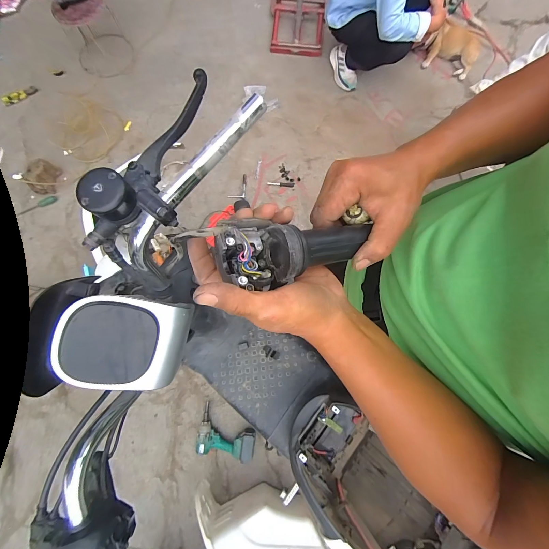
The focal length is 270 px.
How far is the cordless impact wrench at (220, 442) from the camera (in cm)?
118.6
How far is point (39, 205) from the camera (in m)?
1.39
